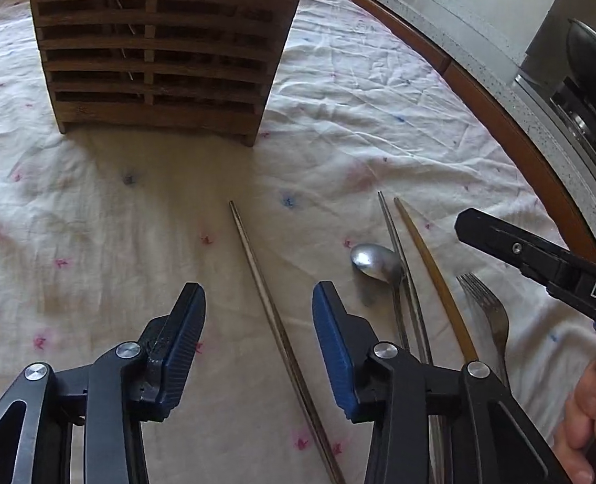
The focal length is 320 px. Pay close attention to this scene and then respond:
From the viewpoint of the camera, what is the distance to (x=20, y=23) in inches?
8.20

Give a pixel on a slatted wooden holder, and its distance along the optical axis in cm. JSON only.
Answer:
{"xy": [156, 58], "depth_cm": 14.3}

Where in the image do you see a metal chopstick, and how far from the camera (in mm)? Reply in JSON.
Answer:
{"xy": [272, 310], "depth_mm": 157}

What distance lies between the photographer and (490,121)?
410 millimetres

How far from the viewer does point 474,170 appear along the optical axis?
0.286m

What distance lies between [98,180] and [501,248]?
0.225m

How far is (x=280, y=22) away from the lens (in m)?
0.138

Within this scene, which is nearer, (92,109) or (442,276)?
(92,109)

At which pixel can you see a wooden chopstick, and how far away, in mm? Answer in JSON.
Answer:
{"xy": [434, 278], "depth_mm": 201}

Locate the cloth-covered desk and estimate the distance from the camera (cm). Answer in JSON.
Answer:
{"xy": [9, 179], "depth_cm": 13.5}

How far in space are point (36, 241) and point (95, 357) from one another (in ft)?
0.229

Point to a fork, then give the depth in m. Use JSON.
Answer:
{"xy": [487, 310], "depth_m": 0.191}

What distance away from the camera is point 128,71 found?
0.143 m

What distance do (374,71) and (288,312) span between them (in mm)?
307

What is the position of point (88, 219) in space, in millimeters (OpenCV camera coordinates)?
(-110, -10, 146)

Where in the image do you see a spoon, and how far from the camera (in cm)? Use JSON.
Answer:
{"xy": [374, 262], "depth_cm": 18.8}

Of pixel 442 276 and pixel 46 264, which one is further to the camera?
pixel 442 276

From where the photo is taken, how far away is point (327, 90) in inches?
10.84

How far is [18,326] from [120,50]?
0.504ft

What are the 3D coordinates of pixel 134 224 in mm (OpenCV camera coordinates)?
(-86, -8, 155)

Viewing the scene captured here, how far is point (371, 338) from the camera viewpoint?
0.091 m

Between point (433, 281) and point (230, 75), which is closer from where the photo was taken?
point (230, 75)

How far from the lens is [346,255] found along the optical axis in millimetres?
190
